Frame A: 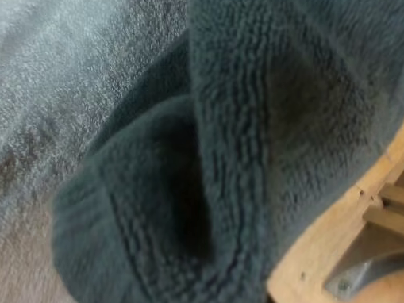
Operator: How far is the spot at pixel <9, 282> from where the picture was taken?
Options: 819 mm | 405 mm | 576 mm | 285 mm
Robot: 285 mm
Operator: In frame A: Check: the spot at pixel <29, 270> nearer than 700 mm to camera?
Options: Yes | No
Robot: Yes
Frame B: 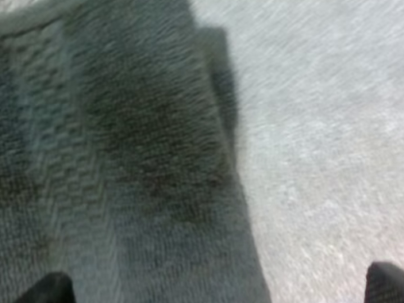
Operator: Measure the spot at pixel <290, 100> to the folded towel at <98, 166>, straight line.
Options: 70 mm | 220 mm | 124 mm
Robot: 124 mm
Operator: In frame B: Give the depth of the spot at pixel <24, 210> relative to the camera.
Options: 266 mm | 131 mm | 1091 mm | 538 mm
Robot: 131 mm
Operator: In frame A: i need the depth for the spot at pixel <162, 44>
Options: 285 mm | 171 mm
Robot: 285 mm
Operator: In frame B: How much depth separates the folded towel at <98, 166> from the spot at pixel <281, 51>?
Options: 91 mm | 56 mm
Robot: 91 mm
